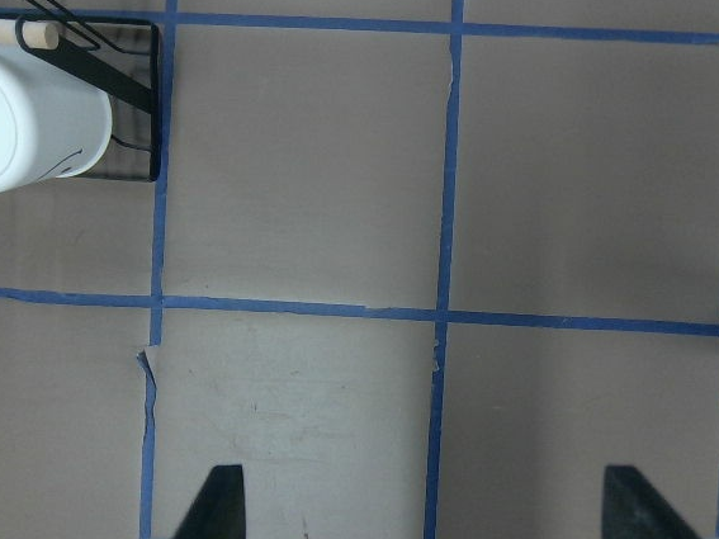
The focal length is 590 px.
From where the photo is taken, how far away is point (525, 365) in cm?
48.3

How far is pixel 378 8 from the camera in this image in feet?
1.591

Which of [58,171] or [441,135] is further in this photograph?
[441,135]

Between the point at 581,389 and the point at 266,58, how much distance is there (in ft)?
1.240

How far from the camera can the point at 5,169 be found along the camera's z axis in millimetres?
349

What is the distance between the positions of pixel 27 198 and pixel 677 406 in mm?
570

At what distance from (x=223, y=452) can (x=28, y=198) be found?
27.1cm

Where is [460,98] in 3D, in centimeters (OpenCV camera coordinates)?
(8.4, -14.1, 48.2)

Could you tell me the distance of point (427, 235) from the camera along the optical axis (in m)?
0.486

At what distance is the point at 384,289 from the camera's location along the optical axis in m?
0.489

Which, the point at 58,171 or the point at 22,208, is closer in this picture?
the point at 58,171

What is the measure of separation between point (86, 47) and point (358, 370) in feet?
1.133

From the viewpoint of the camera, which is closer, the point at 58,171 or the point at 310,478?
the point at 58,171

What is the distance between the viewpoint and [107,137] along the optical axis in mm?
422

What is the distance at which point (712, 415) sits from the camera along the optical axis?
47.6 cm

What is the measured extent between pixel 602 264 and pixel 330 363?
0.785 ft

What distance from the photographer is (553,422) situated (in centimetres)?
48.3

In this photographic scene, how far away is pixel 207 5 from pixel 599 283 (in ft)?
1.306

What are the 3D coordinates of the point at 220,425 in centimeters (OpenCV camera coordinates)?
(-11.7, 13.1, 49.8)

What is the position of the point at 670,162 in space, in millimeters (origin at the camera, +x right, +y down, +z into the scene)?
(253, -87, 473)

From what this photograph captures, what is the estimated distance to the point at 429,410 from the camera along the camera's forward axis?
1.602ft
